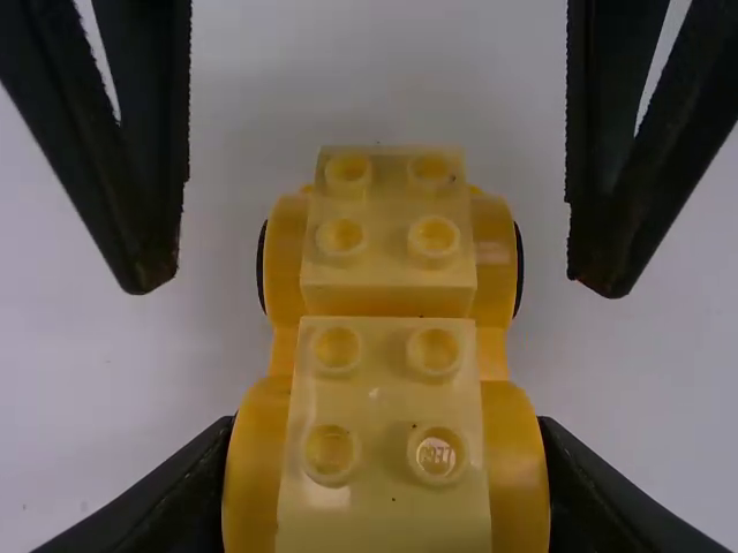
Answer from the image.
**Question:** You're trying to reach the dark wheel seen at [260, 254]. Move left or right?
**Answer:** left

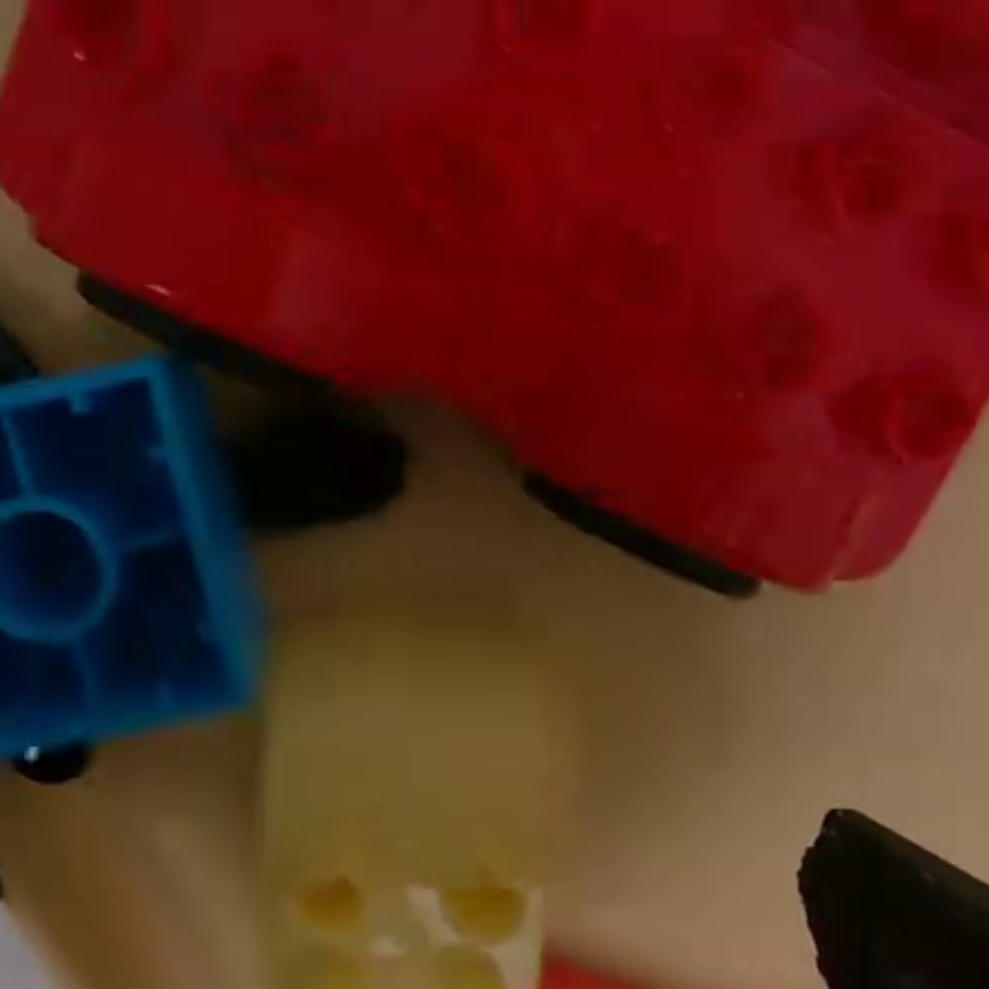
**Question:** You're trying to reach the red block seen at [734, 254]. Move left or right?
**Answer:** right

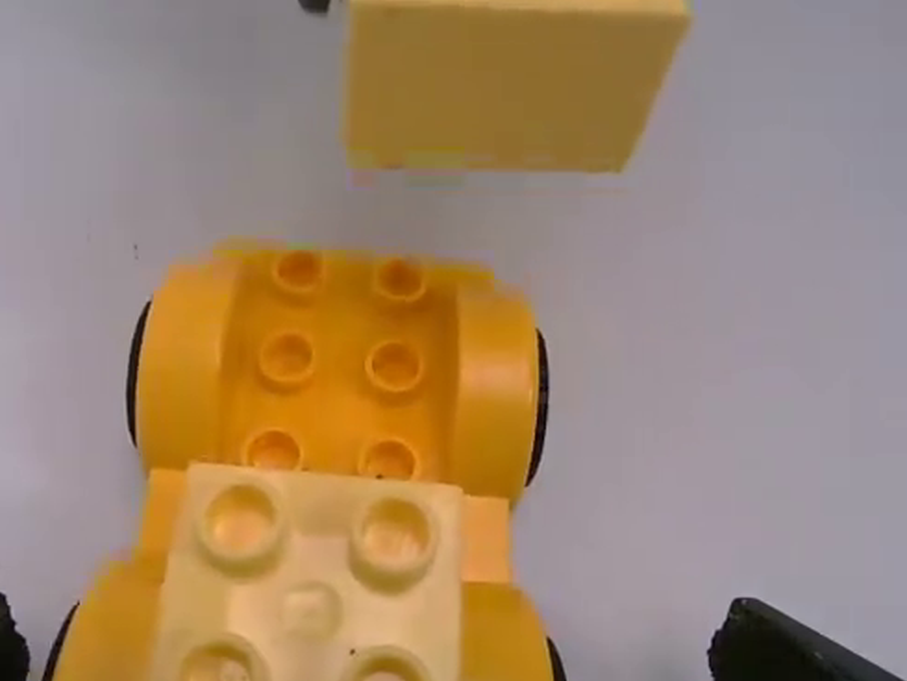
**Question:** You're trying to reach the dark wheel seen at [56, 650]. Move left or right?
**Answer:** left

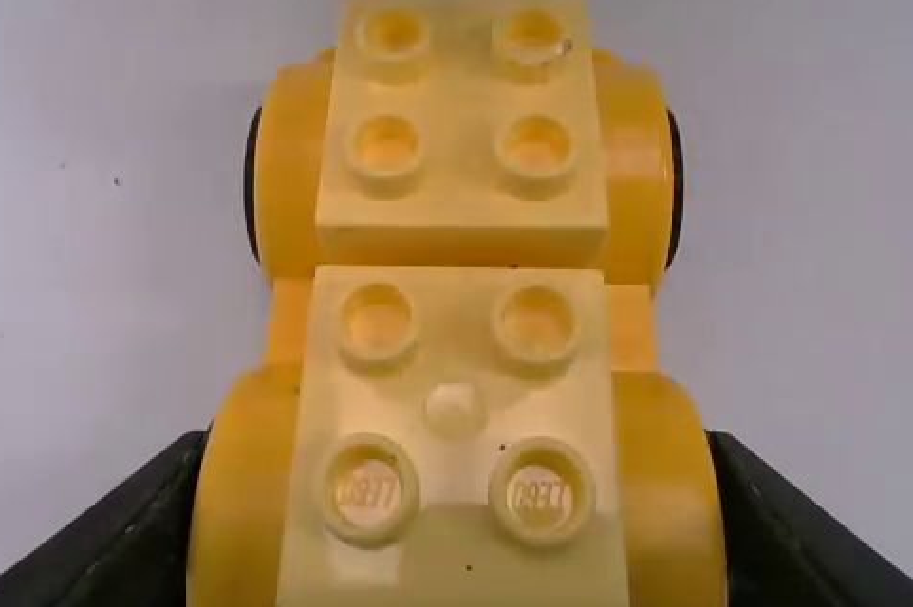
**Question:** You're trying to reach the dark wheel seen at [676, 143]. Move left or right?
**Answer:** right

